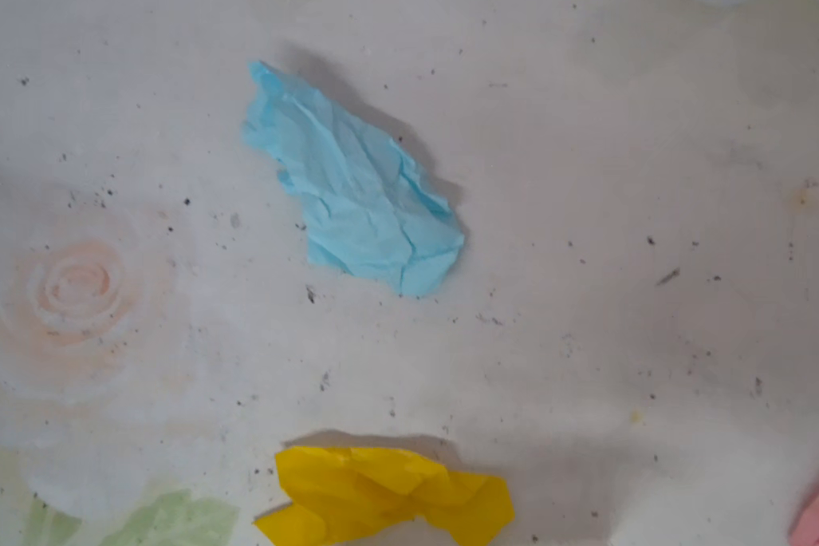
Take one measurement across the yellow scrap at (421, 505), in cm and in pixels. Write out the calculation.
Real span ~ 7.8 cm
Edges: (289, 505), (512, 505)
Apparent span = 512 - 289 = 223 px
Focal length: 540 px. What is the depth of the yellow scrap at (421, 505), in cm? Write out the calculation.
Distance from the camera = focal length * real span / apparent span = 540 * 7.8 / 223 = 18.9 cm
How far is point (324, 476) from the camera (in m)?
0.186
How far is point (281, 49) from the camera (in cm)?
21.0
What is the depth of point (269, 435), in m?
0.196
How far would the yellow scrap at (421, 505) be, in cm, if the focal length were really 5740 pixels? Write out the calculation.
Distance from the camera = focal length * real span / apparent span = 5740 * 7.8 / 223 = 200.8 cm
